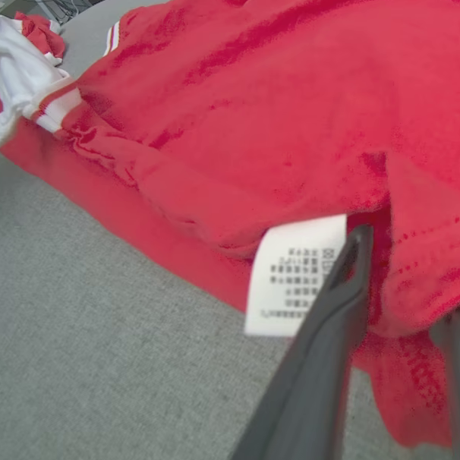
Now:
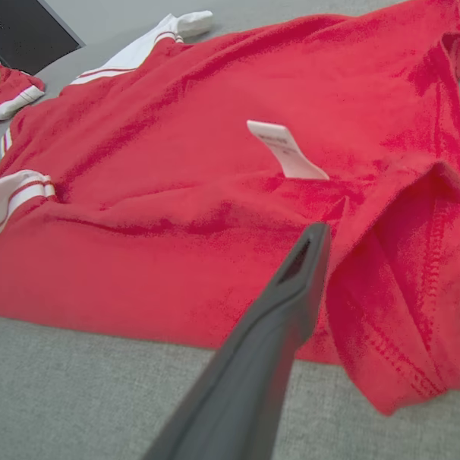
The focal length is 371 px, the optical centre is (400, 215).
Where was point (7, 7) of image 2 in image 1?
out of view
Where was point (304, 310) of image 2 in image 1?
on the gripper
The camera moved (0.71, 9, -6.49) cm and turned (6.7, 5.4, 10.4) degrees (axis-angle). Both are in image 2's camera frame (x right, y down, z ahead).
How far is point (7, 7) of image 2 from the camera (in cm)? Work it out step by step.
Same point in image 1: out of view, so can't triangulate
Estimated depth ~ 156.6 cm
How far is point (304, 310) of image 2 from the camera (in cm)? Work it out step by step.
Same point in image 1: it moves with the camera, so can't triangulate
Estimated depth ~ 8.3 cm
